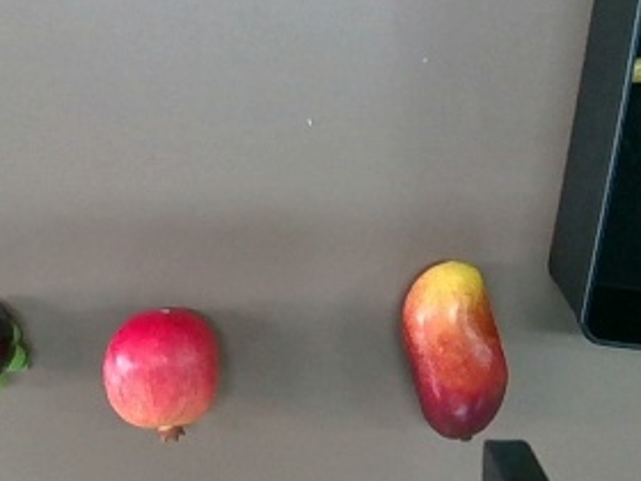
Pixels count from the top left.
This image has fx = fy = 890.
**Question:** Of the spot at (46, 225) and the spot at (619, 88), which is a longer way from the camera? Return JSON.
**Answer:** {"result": "spot at (46, 225)"}

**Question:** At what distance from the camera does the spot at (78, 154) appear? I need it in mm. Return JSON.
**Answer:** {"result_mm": 599}

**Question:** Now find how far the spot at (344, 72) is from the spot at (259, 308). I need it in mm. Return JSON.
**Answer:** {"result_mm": 176}

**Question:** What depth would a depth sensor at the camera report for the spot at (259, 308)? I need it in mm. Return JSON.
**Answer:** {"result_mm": 635}

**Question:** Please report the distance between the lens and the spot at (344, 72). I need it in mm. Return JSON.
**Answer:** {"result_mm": 596}

